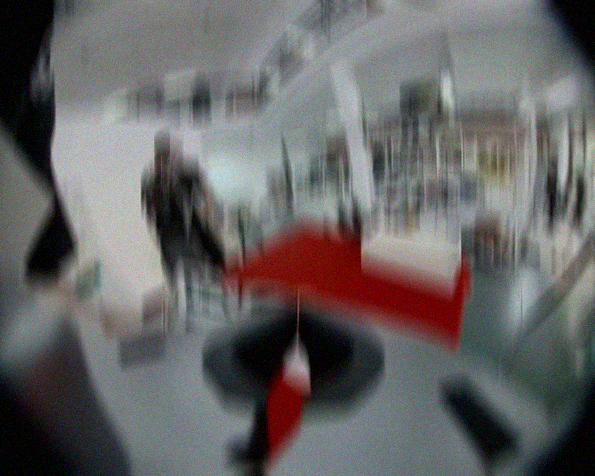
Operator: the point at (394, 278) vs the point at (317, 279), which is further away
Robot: point at (317, 279)
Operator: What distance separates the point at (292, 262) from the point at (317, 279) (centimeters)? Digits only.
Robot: 13.4
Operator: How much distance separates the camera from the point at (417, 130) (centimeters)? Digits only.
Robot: 119.7
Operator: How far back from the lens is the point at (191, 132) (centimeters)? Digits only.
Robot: 138.3
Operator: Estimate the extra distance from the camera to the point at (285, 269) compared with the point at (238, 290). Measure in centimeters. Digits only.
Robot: 31.0
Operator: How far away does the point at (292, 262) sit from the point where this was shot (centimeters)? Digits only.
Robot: 52.2
